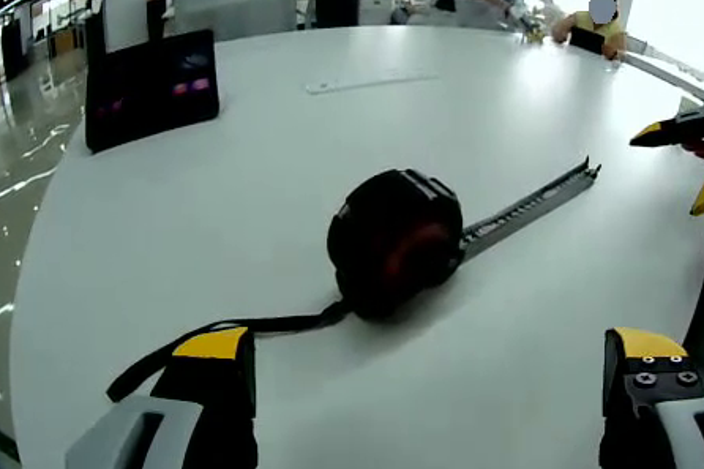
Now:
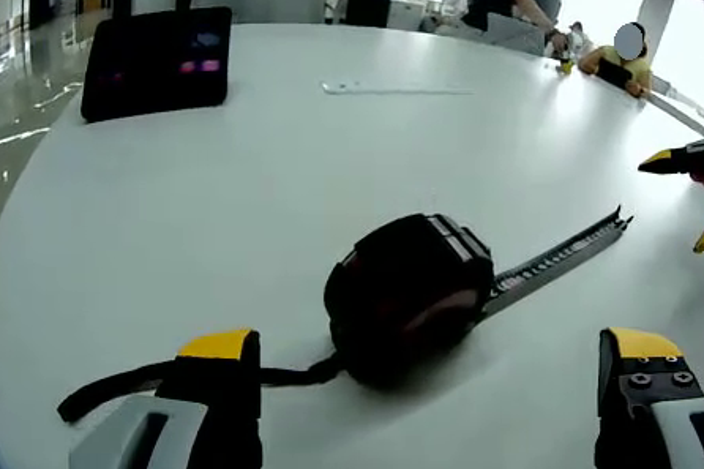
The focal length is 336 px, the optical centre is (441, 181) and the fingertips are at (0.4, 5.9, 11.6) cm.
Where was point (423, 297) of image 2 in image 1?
[404, 232]
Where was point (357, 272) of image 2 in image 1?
[351, 221]
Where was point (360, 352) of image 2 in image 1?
[362, 291]
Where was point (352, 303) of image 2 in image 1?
[350, 246]
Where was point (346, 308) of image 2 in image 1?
[346, 253]
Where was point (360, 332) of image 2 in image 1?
[359, 271]
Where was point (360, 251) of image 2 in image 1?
[351, 204]
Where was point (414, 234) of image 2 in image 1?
[391, 185]
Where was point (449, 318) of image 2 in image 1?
[428, 251]
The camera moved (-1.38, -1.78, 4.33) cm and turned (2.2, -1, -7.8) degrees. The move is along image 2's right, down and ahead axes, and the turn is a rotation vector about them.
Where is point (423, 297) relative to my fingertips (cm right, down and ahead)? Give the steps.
Match in image 1: (404, 232)
Lens distortion: too large to triangulate
Depth ~ 13.0 cm
Right of the camera ~ -0.7 cm
Down from the camera ~ 4.7 cm
From the fingertips = (right, down, depth) - fingertips = (-0.7, 4.7, 13.0) - (0.4, 5.9, 11.6) = (-1.1, -1.2, 1.4) cm
Between the fingers? maybe
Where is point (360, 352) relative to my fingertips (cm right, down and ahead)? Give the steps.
Match in image 1: (362, 291)
Lens distortion: too large to triangulate
Depth ~ 13.9 cm
Right of the camera ~ -3.8 cm
Down from the camera ~ 8.0 cm
From the fingertips = (right, down, depth) - fingertips = (-3.8, 8.0, 13.9) - (0.4, 5.9, 11.6) = (-4.2, 2.1, 2.3) cm
Between the fingers? no
